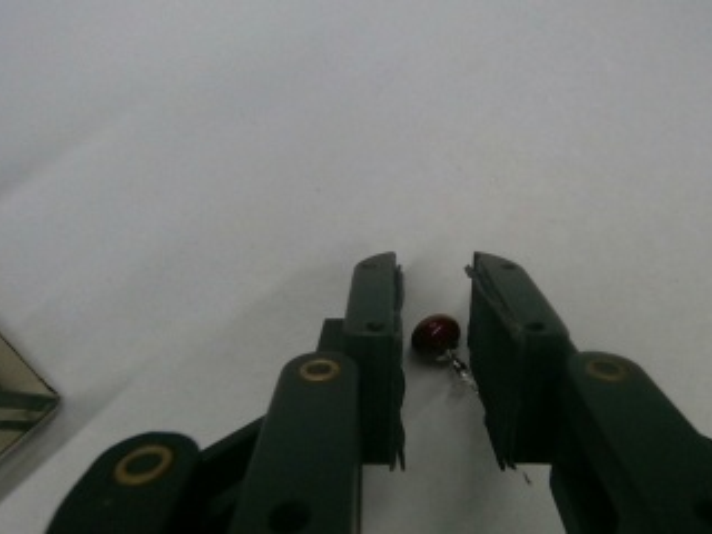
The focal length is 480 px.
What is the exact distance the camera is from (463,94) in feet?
0.456

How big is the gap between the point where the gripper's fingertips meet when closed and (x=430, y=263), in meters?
0.011

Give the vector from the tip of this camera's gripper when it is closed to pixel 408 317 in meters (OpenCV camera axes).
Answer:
(-0.004, 0.004, 0.002)

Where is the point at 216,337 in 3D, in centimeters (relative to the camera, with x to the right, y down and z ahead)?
(-3.1, 1.6, 11.2)

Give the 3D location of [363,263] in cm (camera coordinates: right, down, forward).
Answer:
(0.2, -0.1, 9.4)

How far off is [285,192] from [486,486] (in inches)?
3.31

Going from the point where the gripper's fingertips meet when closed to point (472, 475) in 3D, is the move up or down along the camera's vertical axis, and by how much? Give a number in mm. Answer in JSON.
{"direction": "down", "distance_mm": 37}

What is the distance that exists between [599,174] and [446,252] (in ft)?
0.166

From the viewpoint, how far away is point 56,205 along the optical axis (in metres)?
0.124

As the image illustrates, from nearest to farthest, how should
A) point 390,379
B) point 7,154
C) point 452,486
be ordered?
point 390,379, point 452,486, point 7,154

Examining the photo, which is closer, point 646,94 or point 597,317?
point 597,317

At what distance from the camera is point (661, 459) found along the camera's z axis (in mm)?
50

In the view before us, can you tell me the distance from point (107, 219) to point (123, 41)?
5.8cm

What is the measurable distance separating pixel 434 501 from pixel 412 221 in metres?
0.065

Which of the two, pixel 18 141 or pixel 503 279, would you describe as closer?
pixel 503 279

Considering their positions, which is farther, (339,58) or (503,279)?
(339,58)

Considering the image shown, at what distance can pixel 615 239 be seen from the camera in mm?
122

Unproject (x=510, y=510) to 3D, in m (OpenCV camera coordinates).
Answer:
(0.033, 0.051, 0.099)

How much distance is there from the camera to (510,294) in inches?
3.14

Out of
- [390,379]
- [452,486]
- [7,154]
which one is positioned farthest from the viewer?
[7,154]

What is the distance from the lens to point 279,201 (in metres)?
0.125

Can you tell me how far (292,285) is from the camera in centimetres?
11.7

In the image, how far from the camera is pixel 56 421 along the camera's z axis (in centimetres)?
10.6

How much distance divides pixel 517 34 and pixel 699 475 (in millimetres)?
138

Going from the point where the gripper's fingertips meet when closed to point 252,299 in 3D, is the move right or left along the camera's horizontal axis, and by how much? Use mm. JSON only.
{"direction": "left", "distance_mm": 41}

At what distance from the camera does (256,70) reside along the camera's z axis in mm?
141

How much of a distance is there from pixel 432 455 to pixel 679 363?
2.51 inches
